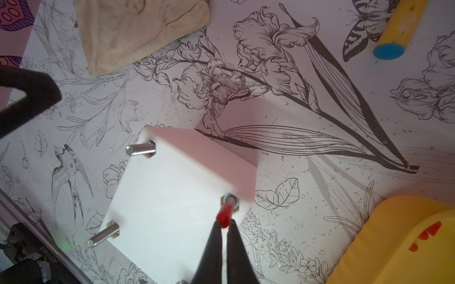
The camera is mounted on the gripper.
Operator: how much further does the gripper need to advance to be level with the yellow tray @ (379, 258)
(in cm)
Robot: 2.5 centimeters
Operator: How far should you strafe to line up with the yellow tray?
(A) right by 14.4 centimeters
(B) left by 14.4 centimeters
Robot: A
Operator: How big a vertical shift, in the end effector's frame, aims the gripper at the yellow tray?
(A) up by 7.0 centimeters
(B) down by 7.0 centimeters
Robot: B
